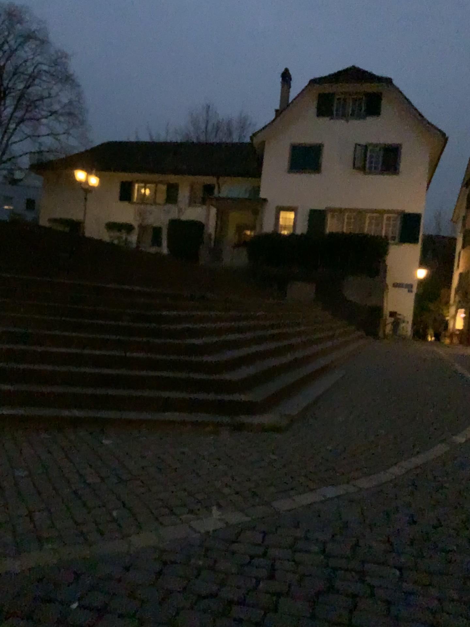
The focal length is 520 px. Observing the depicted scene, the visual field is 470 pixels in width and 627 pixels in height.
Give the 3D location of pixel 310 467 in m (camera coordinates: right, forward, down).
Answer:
(0.61, 4.13, 1.27)

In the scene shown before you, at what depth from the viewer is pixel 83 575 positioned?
7.93ft

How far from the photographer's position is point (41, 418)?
15.0 ft

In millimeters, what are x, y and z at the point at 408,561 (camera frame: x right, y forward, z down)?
(925, 2766, 1345)

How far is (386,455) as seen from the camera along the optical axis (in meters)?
4.61

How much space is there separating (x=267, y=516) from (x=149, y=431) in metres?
1.73

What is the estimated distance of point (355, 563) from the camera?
8.83 ft

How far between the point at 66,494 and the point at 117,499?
0.32 m

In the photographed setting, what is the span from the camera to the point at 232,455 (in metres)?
4.22

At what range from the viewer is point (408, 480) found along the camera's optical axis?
409 centimetres

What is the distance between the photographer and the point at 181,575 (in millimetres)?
2482

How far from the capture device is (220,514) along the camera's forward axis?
125 inches

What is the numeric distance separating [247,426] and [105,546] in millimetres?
2426

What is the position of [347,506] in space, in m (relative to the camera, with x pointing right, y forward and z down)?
(0.75, 3.43, 1.31)

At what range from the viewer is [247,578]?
8.19ft
